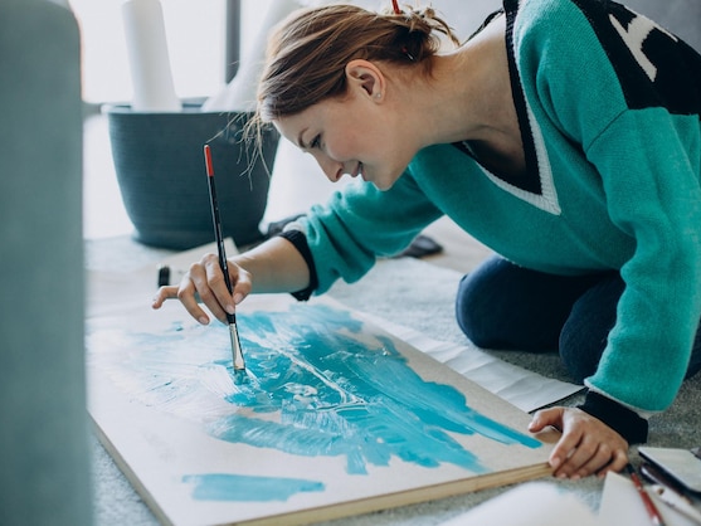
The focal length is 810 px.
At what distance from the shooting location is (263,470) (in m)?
0.74

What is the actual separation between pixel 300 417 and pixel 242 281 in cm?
21

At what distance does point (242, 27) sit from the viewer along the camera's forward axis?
283 centimetres

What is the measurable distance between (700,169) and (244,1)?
2.15 meters

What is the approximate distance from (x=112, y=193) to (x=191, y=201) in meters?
0.85

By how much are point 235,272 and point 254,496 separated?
1.27 feet

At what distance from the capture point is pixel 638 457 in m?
0.84

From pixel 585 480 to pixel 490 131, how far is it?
0.46m

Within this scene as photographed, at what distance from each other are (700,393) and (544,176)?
1.13 feet

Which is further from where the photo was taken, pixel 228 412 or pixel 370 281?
pixel 370 281

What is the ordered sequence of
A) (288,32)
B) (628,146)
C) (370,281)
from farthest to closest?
(370,281)
(288,32)
(628,146)

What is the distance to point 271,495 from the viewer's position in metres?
0.70

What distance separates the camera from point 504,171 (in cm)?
107

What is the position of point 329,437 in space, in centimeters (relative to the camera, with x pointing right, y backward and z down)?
(-2, -80, 17)

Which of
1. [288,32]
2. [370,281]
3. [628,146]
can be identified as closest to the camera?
[628,146]

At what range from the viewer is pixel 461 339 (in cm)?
125

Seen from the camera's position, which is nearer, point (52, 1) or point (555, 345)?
point (52, 1)

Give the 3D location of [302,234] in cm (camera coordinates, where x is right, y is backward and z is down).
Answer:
(-7, -120, -4)

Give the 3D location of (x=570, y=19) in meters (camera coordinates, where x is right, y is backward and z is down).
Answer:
(0.24, -0.88, -0.26)

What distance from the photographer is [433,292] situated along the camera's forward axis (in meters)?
1.49

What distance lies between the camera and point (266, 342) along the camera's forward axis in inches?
41.7

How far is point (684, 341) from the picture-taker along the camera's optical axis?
0.80 m

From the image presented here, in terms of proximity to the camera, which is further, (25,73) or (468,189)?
(468,189)
